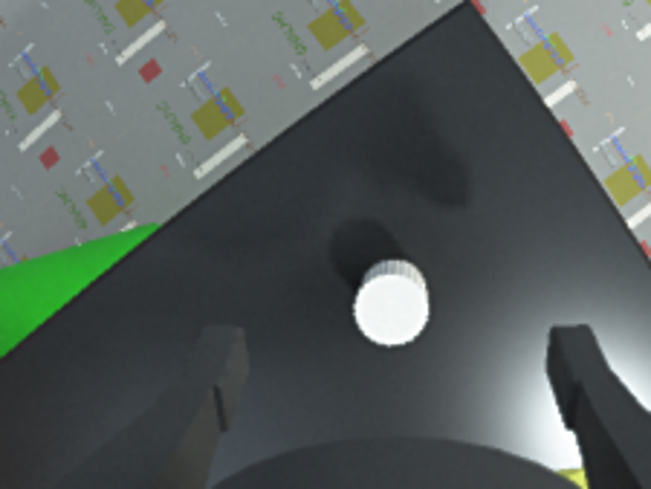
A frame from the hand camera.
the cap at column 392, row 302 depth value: 0.183 metres.
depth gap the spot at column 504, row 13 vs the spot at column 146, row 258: 0.654 metres.
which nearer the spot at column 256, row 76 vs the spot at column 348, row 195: The spot at column 348, row 195.
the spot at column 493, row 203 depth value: 0.200 metres.
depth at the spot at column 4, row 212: 0.990 metres.
